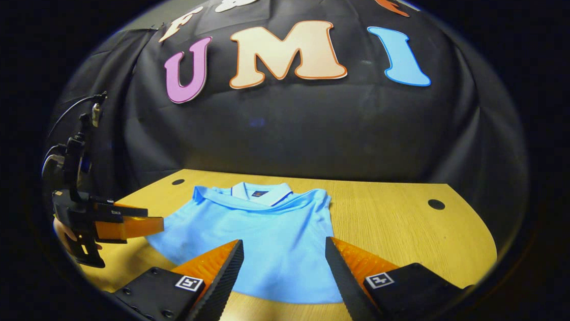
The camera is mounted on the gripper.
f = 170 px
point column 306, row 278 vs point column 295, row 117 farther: point column 295, row 117
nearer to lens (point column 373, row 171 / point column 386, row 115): point column 386, row 115
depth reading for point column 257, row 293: 14.0 cm
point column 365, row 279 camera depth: 6.0 cm
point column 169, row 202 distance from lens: 37.4 cm
